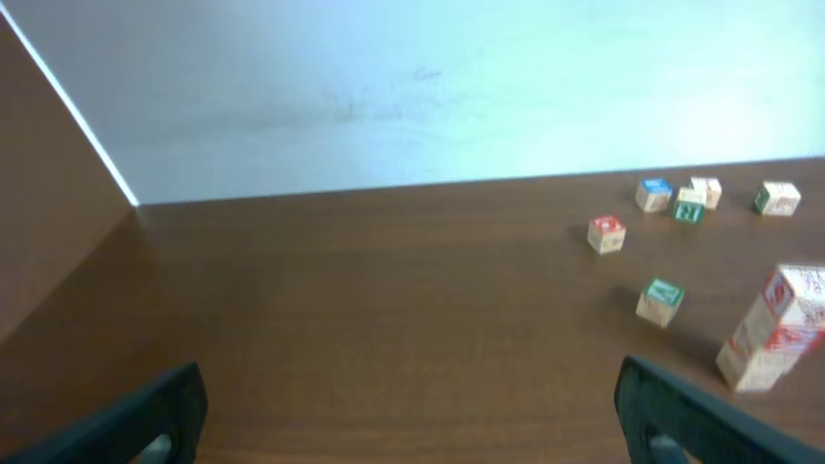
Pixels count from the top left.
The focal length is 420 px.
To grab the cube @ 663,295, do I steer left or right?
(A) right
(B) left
A
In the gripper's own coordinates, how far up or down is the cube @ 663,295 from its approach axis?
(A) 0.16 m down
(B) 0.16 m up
A
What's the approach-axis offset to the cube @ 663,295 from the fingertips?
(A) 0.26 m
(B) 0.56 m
A
